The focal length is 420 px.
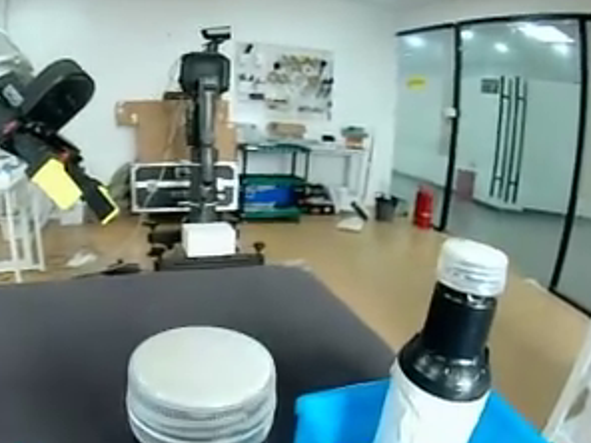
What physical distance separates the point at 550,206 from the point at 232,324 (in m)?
3.482

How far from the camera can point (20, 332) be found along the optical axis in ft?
1.420

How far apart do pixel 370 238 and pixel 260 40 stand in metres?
2.380

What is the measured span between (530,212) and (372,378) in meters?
3.558

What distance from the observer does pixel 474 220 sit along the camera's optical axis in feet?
13.127

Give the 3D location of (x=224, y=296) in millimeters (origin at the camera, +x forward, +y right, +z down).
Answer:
(599, -102, 108)

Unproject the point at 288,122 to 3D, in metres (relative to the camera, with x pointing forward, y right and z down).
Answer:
(4.642, -0.051, -1.106)

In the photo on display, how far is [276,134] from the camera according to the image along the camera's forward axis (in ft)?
14.891

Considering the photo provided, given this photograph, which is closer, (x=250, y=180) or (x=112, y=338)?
(x=112, y=338)

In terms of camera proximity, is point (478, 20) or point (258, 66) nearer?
point (478, 20)

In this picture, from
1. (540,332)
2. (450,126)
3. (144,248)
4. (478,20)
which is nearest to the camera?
(540,332)

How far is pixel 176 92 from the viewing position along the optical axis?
3.992m

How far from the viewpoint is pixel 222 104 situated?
386.7cm

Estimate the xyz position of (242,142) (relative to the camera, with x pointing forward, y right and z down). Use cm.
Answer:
(414.0, -50.0, -79.1)

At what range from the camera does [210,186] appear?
8.406ft

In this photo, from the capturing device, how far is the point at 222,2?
4.061 m

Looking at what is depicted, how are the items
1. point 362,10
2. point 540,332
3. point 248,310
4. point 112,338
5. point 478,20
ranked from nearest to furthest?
point 112,338, point 248,310, point 540,332, point 478,20, point 362,10

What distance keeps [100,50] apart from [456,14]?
3618mm

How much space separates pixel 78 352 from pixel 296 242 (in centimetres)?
314.9

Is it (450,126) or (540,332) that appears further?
(450,126)

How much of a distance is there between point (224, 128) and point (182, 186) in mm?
628

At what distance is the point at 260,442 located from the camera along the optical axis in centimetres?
9.9

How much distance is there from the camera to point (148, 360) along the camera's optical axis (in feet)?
0.326
